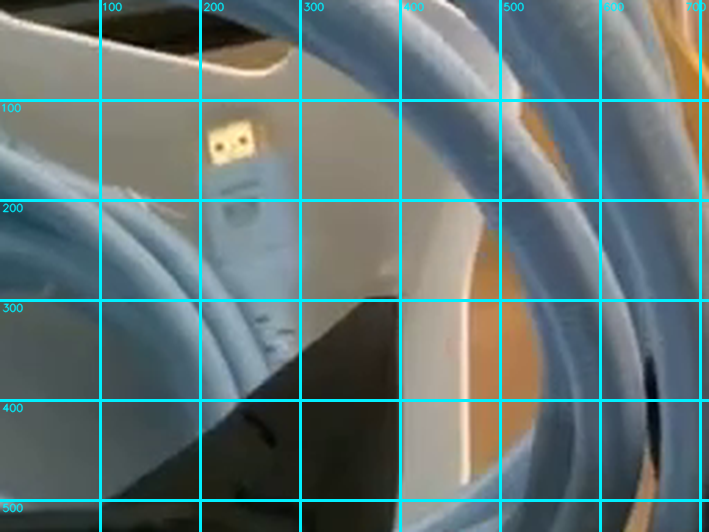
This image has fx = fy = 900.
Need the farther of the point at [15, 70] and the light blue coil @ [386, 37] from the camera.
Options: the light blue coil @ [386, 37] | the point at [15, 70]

the point at [15, 70]

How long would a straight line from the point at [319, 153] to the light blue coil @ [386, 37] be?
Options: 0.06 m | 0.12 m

0.12 m

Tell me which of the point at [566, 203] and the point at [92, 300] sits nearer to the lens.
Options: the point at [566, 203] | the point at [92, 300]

the point at [566, 203]

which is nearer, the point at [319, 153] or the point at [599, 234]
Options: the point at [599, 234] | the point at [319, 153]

the point at [599, 234]

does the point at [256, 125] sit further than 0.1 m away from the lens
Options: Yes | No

Yes

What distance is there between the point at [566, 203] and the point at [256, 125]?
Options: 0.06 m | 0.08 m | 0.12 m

0.12 m

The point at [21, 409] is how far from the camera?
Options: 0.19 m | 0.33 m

0.19 m

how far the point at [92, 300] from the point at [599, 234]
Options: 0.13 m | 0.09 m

0.13 m

